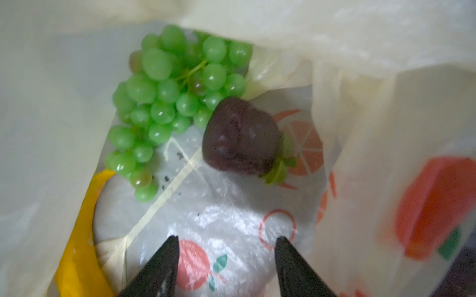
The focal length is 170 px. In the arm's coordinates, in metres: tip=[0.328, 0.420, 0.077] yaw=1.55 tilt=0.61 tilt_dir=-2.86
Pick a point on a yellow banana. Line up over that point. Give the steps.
Yellow banana: pixel (80, 244)
Spot straight below the gripper: (239, 214)
Offset right in the image ~ -0.151 m
Offset up in the image ~ -0.027 m
Image right, in the arm's axes = (cos(yaw), sin(yaw)) = (cos(1.55), sin(1.55)) = (0.021, 1.000)
Image up, in the arm's axes = (-sin(yaw), cos(yaw)) = (-1.000, 0.021)
Move = offset right * image right + offset up * image up = -0.151 * (0.021, 1.000) + (-0.027) * (-1.000, 0.021) = (0.024, -0.152) m
New position = tip + move = (0.328, 0.420) + (0.024, -0.152) = (0.352, 0.268) m
Length of the move = sqrt(0.024**2 + (-0.152)**2) = 0.154 m
Lined up already (within 0.02 m)? 0.154 >= 0.02, so no
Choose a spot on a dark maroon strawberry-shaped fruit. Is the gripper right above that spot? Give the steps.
Dark maroon strawberry-shaped fruit: pixel (239, 136)
Spot straight below the gripper: (239, 214)
Offset right in the image ~ 0.008 m
Offset up in the image ~ 0.059 m
Image right, in the arm's axes = (cos(yaw), sin(yaw)) = (cos(1.55), sin(1.55)) = (0.021, 1.000)
Image up, in the arm's axes = (-sin(yaw), cos(yaw)) = (-1.000, 0.021)
Move = offset right * image right + offset up * image up = 0.008 * (0.021, 1.000) + 0.059 * (-1.000, 0.021) = (-0.059, 0.009) m
New position = tip + move = (0.328, 0.420) + (-0.059, 0.009) = (0.269, 0.429) m
Length of the move = sqrt((-0.059)**2 + 0.009**2) = 0.060 m
Lined up (within 0.02 m)? 0.060 >= 0.02, so no
